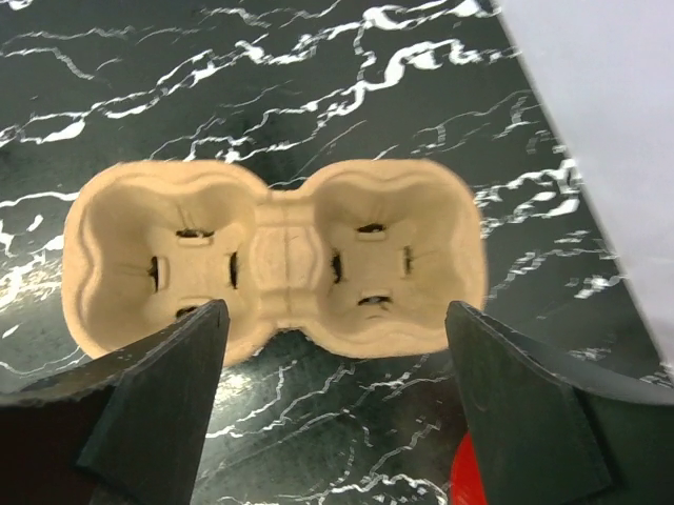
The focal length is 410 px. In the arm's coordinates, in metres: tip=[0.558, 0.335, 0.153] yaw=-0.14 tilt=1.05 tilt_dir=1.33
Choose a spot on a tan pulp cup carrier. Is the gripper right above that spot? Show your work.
Tan pulp cup carrier: at (354, 258)
Going straight down, the gripper lands at: (317, 315)
Offset right in the picture ≈ 0.027 m
Offset up in the picture ≈ 0.036 m
Picture right, in the arm's axes = (cos(yaw), sin(yaw)) = (cos(-0.14), sin(-0.14)) = (0.990, -0.140)
Picture up, in the arm's axes = (-sin(yaw), cos(yaw)) = (0.140, 0.990)
Move = offset right · picture right + offset up · picture up = 0.027 · (0.990, -0.140) + 0.036 · (0.140, 0.990) = (0.032, 0.032) m
New position = tip + move = (0.558, 0.335) + (0.032, 0.032) = (0.590, 0.367) m
Distance to move = √(0.032² + 0.032²) = 0.045 m
Lined up (within 0.02 m)? 0.045 ≥ 0.02, so no
